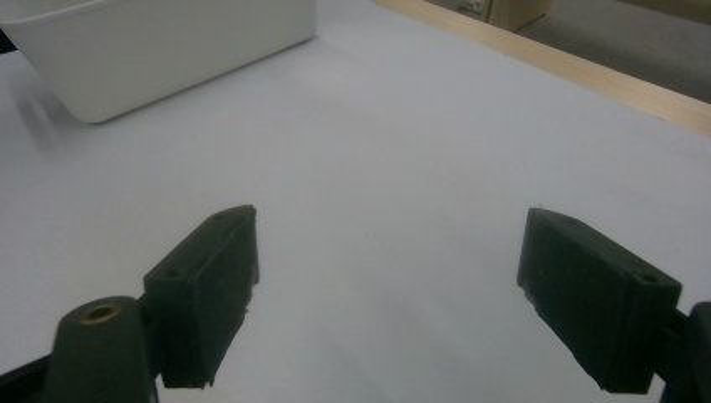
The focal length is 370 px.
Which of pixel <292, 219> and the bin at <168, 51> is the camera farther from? The bin at <168, 51>.
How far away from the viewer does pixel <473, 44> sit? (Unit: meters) Roughly 0.407 meters.
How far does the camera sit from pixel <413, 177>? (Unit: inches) Roughly 10.7 inches.
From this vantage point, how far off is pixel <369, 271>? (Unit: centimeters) Roughly 22.2 centimeters.
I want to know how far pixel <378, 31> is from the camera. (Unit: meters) Roughly 0.432 meters.
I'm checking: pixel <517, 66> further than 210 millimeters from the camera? Yes.
